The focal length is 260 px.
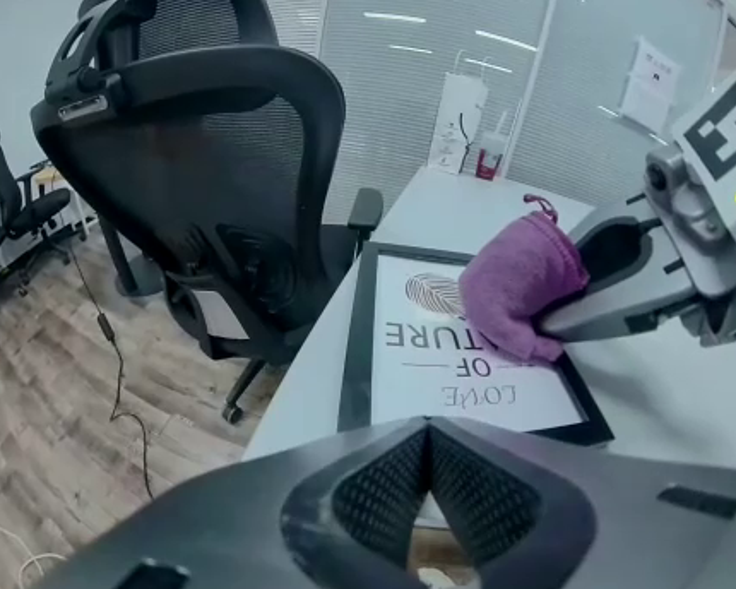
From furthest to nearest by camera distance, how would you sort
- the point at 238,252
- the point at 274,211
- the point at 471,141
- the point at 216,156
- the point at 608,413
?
the point at 471,141
the point at 238,252
the point at 274,211
the point at 216,156
the point at 608,413

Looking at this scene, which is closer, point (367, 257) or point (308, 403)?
point (308, 403)

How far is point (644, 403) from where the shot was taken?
0.401ft

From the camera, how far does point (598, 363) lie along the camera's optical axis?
0.514 ft

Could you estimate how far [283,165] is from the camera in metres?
0.28

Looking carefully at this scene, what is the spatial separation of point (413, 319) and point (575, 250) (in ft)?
0.38

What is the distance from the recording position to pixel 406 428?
0.327ft

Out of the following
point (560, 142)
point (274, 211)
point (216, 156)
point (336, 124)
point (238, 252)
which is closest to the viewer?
point (336, 124)

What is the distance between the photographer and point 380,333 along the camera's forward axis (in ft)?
0.54

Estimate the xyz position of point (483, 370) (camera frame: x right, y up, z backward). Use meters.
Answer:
(0.070, -0.048, -0.146)

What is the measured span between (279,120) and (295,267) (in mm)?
282

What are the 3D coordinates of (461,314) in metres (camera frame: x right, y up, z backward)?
(0.070, -0.015, -0.187)

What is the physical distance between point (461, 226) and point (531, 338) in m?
0.25

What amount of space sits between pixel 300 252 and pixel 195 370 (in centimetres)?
88.8

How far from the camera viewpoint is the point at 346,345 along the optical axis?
0.17 metres

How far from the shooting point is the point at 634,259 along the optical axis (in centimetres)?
11.8

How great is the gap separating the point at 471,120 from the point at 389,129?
2.499 feet

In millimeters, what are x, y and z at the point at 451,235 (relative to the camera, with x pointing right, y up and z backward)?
(108, 79, -323)

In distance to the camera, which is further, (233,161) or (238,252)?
(238,252)

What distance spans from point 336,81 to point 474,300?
0.23 metres

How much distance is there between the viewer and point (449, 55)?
935mm

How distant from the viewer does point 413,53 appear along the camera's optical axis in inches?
38.52

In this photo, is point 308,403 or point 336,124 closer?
point 308,403
